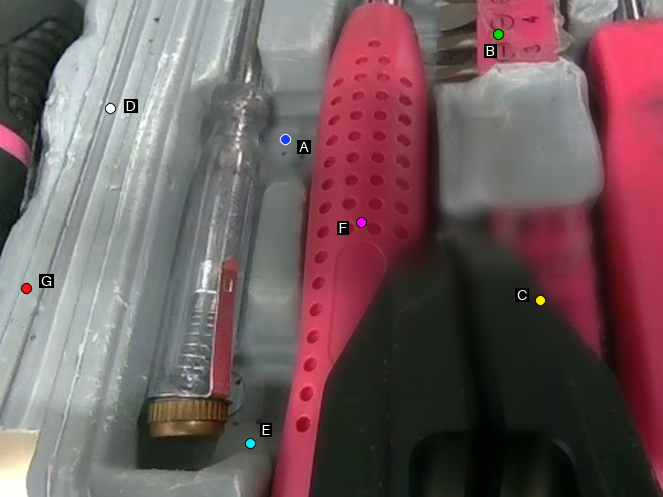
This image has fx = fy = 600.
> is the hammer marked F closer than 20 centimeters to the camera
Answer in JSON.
{"estimate": true}
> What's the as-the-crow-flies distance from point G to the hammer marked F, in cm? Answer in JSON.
{"estimate_cm": 6.1}
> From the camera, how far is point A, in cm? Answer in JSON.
{"estimate_cm": 12.6}
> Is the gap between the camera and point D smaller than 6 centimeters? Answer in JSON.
{"estimate": false}
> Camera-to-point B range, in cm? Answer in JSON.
{"estimate_cm": 11.9}
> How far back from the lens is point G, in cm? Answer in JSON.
{"estimate_cm": 11.3}
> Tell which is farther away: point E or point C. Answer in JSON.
{"estimate": "point E"}
